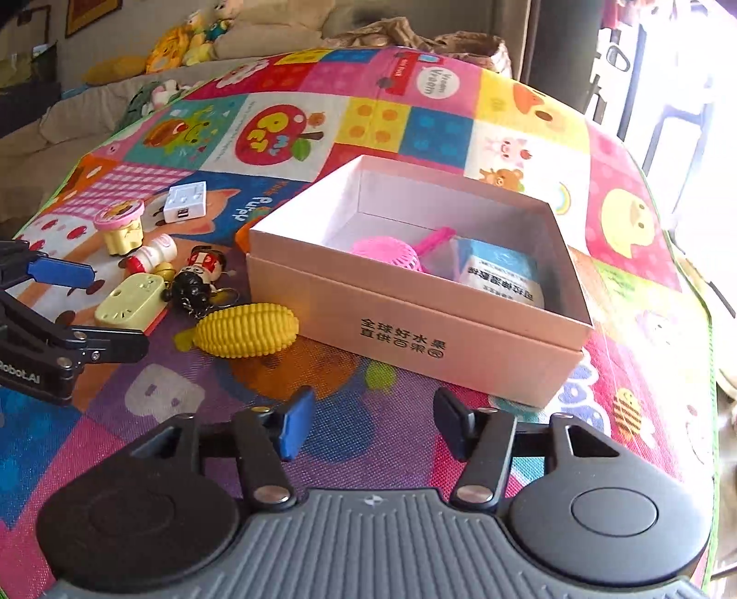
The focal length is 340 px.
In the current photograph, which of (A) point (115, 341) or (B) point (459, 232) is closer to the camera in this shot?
(A) point (115, 341)

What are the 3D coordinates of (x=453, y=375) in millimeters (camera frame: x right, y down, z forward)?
(47, 38, 197)

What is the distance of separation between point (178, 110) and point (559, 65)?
0.978 metres

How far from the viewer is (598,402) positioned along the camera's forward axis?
19.7 cm

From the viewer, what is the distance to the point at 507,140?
0.455m

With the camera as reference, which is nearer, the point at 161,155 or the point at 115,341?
the point at 115,341

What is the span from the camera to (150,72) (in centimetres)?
110.2

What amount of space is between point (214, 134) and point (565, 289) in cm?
58.2

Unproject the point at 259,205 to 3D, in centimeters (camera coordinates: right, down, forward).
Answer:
(-13.1, -12.3, 36.9)

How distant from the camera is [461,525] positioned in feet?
0.157

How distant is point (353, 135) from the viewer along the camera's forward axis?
477mm

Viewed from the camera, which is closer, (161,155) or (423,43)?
(161,155)

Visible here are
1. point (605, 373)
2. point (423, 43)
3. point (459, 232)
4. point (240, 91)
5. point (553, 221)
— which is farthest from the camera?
point (423, 43)

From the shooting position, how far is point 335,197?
0.955 ft

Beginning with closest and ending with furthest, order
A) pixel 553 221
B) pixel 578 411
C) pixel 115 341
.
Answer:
pixel 115 341, pixel 578 411, pixel 553 221

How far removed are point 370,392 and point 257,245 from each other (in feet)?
0.350

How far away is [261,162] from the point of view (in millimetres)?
470

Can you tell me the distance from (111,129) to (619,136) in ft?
13.950

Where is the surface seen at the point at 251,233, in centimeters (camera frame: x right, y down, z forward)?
(-6.9, -4.4, 18.3)

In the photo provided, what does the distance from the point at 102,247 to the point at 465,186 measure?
1.269 feet

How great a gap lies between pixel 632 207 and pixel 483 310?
0.489 m

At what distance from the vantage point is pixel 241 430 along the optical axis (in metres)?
0.079

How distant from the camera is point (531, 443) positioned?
0.084 m
